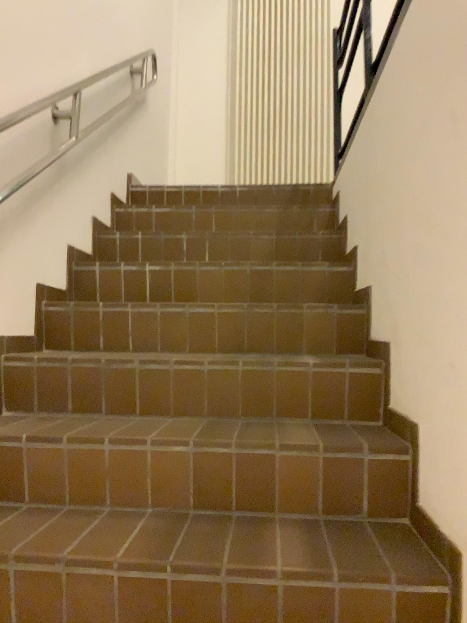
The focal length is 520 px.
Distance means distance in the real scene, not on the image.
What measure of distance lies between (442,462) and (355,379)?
0.53 meters

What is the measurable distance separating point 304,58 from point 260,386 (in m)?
3.34

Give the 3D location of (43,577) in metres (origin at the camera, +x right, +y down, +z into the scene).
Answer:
(-0.37, 0.53, 1.02)

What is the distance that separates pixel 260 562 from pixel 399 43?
4.65 feet

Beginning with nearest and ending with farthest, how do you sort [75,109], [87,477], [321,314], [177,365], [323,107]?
[87,477], [177,365], [321,314], [75,109], [323,107]

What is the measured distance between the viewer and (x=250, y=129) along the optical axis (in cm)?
414

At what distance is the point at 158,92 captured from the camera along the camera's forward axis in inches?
143

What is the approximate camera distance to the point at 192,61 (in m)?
4.23

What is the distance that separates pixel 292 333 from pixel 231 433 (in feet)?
1.99

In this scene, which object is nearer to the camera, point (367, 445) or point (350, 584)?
point (350, 584)

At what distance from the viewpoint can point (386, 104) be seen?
1.68 metres

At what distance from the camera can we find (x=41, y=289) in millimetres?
1825

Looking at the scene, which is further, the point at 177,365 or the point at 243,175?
the point at 243,175

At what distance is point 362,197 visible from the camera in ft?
6.84

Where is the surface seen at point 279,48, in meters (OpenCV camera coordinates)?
(0.37, -2.02, 4.11)

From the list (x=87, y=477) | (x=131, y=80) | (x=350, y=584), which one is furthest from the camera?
(x=131, y=80)

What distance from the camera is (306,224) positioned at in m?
2.45

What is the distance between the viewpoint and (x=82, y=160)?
2.22 metres

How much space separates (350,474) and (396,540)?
0.17 metres

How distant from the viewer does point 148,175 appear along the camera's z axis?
331 cm

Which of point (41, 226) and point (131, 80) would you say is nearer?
point (41, 226)

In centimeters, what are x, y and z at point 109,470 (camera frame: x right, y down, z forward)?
(-30, 41, 129)

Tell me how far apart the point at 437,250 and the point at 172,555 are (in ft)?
2.64
